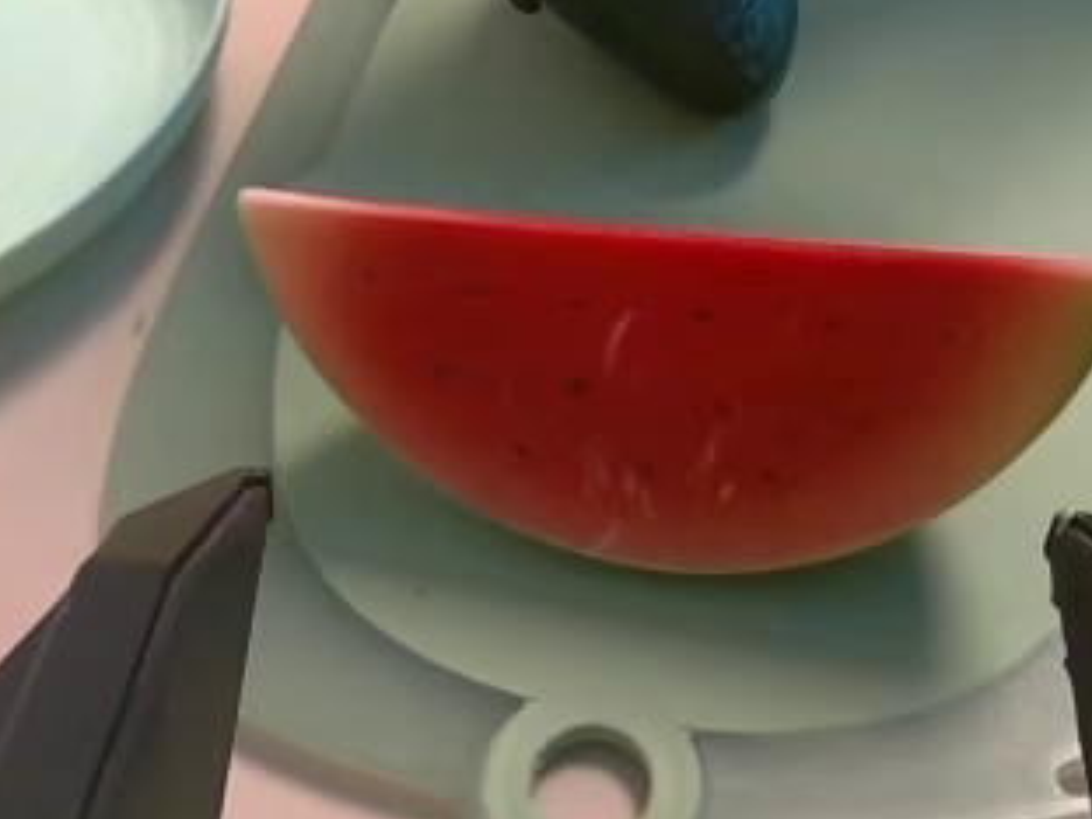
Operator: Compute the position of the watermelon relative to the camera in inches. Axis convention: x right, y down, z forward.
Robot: 0.7, -0.4, 7.6
